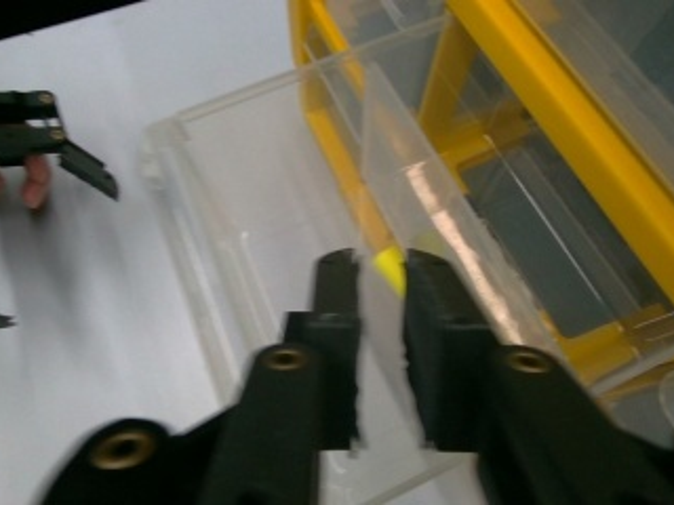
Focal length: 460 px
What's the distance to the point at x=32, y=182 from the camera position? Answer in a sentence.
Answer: The camera is 29.1 cm from the point at x=32, y=182.
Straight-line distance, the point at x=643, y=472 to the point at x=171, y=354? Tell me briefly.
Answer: approx 29.6 cm
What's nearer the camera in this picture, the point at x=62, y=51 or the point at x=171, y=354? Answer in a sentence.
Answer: The point at x=171, y=354 is nearer the lens.
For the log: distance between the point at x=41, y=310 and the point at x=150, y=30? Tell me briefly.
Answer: About 26.6 cm apart.
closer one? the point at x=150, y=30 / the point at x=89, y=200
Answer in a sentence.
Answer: The point at x=89, y=200 is closer.
